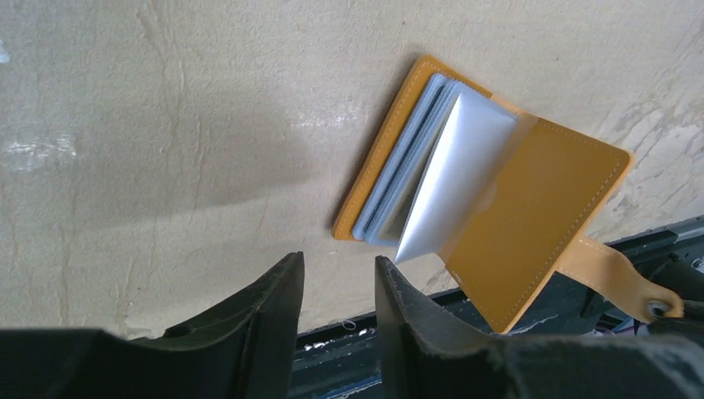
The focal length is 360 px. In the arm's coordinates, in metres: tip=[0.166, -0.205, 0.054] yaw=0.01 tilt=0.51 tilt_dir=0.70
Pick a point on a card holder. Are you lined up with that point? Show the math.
Card holder: pixel (505, 204)
Going straight down, the gripper lands at: (305, 206)
Offset right in the picture ≈ 0.104 m
Offset up in the picture ≈ -0.003 m
Picture right, in the arm's axes = (cos(yaw), sin(yaw)) = (cos(0.01), sin(0.01)) = (1.000, 0.010)
Picture up, in the arm's axes = (-sin(yaw), cos(yaw)) = (-0.010, 1.000)
Move = offset right × picture right + offset up × picture up = 0.104 × (1.000, 0.010) + (-0.003) × (-0.010, 1.000) = (0.104, -0.002) m
New position = tip + move = (0.166, -0.205) + (0.104, -0.002) = (0.270, -0.207) m
Length of the move = √(0.104² + (-0.002)²) = 0.104 m
Lined up (within 0.02 m)? 0.104 ≥ 0.02, so no
